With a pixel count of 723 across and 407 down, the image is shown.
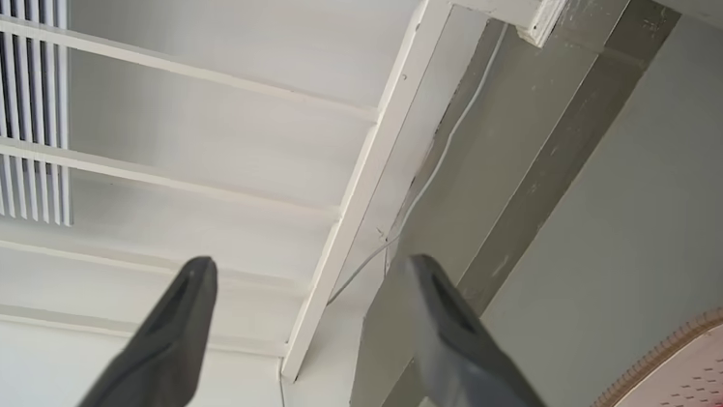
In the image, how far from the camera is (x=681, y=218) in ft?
1.83

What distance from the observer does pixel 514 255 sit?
0.78 meters

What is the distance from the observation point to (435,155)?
0.98m

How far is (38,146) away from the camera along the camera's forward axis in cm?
69.9

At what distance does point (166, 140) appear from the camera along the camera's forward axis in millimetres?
970

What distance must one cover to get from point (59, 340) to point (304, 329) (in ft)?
1.75

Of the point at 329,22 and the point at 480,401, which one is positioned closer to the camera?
the point at 480,401

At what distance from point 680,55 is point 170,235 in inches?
37.69

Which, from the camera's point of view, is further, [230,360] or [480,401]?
[230,360]

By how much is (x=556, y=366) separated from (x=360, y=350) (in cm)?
55.7

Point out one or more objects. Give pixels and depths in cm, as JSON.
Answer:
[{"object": "basket", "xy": [679, 390], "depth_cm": 41.1}]

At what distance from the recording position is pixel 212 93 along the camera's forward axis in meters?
0.94

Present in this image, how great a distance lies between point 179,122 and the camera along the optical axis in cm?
95.6

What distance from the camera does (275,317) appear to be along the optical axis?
1.07m

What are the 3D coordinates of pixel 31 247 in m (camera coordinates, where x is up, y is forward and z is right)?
(-0.081, 0.794, -0.609)

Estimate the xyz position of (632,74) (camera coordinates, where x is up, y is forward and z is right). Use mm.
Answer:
(158, 640, 332)

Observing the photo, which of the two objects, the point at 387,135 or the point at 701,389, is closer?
the point at 701,389

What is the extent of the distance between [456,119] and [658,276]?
0.46 meters
